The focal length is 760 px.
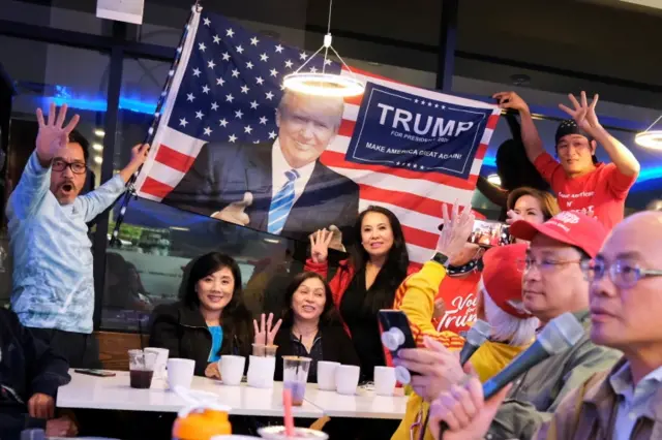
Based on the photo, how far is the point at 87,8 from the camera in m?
4.82

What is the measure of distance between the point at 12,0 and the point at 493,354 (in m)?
3.97

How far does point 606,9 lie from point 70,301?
422 centimetres

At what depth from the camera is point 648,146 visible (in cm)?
546

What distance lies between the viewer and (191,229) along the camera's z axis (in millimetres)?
4965

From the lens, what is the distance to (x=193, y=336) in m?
4.03

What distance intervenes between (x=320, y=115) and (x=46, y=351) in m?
2.22

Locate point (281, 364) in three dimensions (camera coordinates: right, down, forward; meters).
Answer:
(-0.27, 0.78, 4.13)

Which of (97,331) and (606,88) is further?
(606,88)

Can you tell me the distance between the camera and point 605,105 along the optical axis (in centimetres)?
593

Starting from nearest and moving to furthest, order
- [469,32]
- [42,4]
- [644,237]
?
[644,237] → [42,4] → [469,32]

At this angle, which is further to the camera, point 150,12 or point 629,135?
point 629,135

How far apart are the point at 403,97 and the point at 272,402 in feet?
8.25

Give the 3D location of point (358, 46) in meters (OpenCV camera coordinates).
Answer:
(0.20, -1.24, 5.43)

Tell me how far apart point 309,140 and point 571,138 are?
1657 millimetres

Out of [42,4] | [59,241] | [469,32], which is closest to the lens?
[59,241]

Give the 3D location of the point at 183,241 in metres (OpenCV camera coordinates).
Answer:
(-0.96, 0.14, 4.95)

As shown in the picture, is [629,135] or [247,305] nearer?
[247,305]

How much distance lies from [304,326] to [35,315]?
1.42m

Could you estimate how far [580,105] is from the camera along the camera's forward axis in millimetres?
4672

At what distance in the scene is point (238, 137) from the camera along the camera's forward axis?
4.56 metres

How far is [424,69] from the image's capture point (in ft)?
18.2

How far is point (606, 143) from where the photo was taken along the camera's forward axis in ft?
14.4
